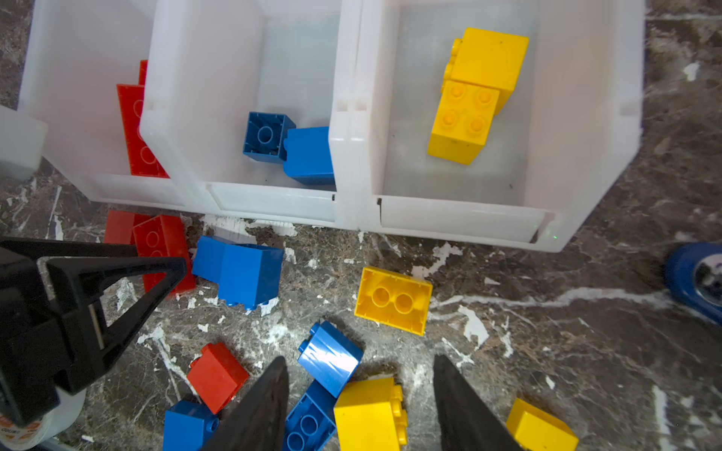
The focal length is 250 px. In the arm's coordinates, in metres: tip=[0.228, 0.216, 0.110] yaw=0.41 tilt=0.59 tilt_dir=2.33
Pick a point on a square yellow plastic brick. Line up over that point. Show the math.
Square yellow plastic brick: pixel (395, 298)
Going straight down, the gripper lands at: (383, 315)
Gap right in the image ≈ 0.008 m
Gap up in the image ≈ 0.011 m
Image right, in the arm's axes = (cos(yaw), sin(yaw)) = (cos(0.41), sin(0.41)) = (0.917, 0.399)
Image up, in the arm's axes = (-sin(yaw), cos(yaw)) = (-0.399, 0.917)
Move = gap right × image right + gap up × image up = 0.008 × (0.917, 0.399) + 0.011 × (-0.399, 0.917) = (0.003, 0.013) m
New position = tip + move = (0.228, 0.216) + (0.003, 0.013) = (0.231, 0.229) m
Distance to move = √(0.003² + 0.013²) = 0.013 m
Lined up before moving (within 0.02 m)? 0.013 < 0.02, so yes
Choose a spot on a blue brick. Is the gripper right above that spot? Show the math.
Blue brick: pixel (329, 359)
Going straight down, the gripper lands at: (383, 315)
Gap right in the image ≈ -0.040 m
Gap up in the image ≈ -0.033 m
Image right, in the arm's axes = (cos(yaw), sin(yaw)) = (cos(0.41), sin(0.41)) = (0.917, 0.399)
Image up, in the arm's axes = (-sin(yaw), cos(yaw)) = (-0.399, 0.917)
Move = gap right × image right + gap up × image up = -0.040 × (0.917, 0.399) + (-0.033) × (-0.399, 0.917) = (-0.024, -0.046) m
New position = tip + move = (0.228, 0.216) + (-0.024, -0.046) = (0.204, 0.170) m
Distance to move = √((-0.024)² + (-0.046)²) = 0.052 m
Lined up (within 0.02 m)? 0.052 ≥ 0.02, so no
